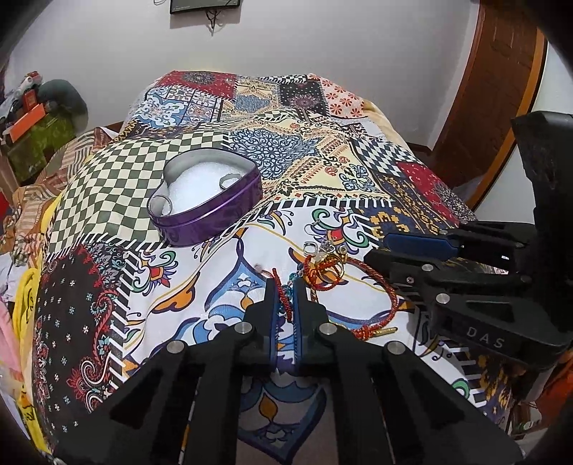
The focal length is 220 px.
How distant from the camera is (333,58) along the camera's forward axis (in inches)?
43.37

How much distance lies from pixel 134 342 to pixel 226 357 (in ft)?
0.30

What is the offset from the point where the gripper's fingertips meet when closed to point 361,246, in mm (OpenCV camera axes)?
(54, -23, 23)

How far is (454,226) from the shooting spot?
8.46 inches

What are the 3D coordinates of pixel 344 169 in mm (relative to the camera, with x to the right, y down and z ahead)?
(62, -67, 227)

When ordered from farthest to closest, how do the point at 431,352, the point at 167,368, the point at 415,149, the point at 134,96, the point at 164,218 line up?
the point at 415,149 > the point at 134,96 > the point at 164,218 > the point at 431,352 > the point at 167,368

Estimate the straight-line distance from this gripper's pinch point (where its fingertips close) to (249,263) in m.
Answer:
0.03

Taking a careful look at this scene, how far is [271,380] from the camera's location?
7.9 centimetres

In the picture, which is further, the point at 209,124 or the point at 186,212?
the point at 209,124

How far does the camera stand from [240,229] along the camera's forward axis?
0.16 m

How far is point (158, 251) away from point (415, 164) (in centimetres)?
40.4

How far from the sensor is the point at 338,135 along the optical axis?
0.28 m

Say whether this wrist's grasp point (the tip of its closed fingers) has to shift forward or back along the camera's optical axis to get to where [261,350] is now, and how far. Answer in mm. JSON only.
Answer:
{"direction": "back", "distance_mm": 59}

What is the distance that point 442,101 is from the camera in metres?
1.41

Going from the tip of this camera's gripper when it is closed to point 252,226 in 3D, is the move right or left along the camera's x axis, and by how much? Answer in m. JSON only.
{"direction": "left", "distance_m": 0.025}

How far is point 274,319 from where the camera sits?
87 mm

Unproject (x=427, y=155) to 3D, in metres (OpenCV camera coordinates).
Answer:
(1.405, -0.755, 1.791)

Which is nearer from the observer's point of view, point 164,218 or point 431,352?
point 431,352

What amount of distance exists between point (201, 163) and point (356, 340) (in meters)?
0.21

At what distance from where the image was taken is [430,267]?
0.316 feet

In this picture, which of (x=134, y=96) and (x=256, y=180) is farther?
(x=134, y=96)

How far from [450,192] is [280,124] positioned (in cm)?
32.4

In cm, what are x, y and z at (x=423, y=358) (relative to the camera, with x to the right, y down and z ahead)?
(7.0, 6.6, 8.2)

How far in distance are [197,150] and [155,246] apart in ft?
0.35

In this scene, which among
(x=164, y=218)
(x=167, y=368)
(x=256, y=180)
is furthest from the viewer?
(x=256, y=180)

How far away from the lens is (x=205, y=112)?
0.45 m

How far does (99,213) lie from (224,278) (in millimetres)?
158
